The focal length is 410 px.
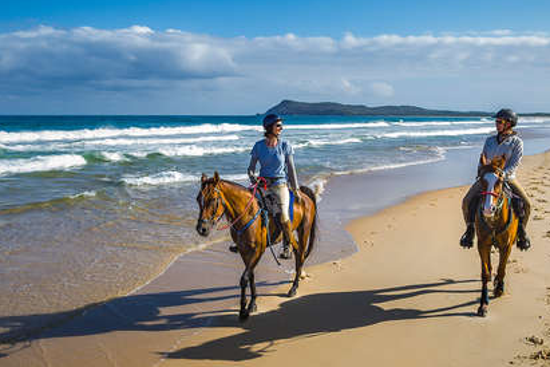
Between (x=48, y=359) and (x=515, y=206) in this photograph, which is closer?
(x=48, y=359)

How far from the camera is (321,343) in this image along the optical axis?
181 inches

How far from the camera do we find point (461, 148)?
3213 centimetres

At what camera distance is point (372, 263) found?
724 centimetres

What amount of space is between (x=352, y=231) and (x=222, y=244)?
119 inches

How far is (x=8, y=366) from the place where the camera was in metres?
4.17

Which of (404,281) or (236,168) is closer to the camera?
(404,281)

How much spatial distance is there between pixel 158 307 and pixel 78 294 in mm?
1322

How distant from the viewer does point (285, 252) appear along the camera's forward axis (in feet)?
20.0

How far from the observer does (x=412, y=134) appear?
51.4 m

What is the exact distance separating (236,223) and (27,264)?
4.34 meters

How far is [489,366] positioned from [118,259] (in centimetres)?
615

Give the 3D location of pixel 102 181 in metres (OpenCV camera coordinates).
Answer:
(-6.89, -0.06, 16.40)

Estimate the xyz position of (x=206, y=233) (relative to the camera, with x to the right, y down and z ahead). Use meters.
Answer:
(-0.79, 0.59, 4.73)

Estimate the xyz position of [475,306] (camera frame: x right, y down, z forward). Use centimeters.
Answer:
(270, 165, 546)

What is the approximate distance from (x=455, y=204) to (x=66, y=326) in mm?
10170

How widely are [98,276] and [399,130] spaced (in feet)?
200

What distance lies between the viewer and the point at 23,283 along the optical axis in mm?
6289

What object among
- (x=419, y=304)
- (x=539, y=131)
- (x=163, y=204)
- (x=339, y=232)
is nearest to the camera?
(x=419, y=304)

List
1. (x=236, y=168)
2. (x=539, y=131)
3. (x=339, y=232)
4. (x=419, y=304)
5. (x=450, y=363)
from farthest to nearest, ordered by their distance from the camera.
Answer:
(x=539, y=131) → (x=236, y=168) → (x=339, y=232) → (x=419, y=304) → (x=450, y=363)

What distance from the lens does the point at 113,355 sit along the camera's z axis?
4.42 metres

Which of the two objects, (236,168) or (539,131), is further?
(539,131)

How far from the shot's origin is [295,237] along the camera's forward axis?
258 inches
